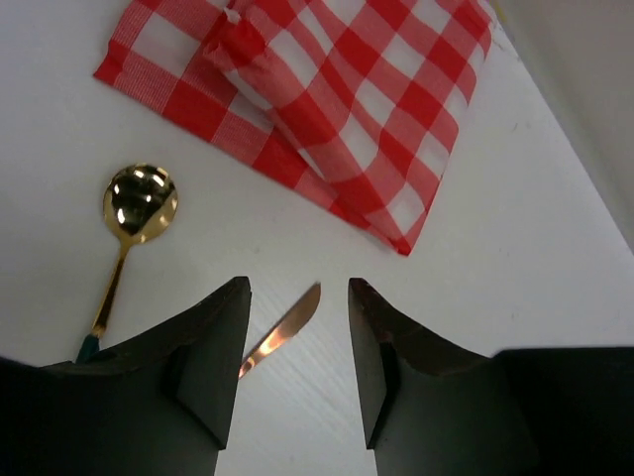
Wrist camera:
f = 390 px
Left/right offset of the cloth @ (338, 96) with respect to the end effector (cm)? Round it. 2 right
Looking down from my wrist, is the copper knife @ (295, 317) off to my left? Yes.
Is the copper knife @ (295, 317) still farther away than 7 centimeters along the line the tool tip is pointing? No.
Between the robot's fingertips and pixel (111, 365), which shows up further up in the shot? The robot's fingertips.
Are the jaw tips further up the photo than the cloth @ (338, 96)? No.
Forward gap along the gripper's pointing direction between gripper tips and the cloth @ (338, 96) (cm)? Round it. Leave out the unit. 15
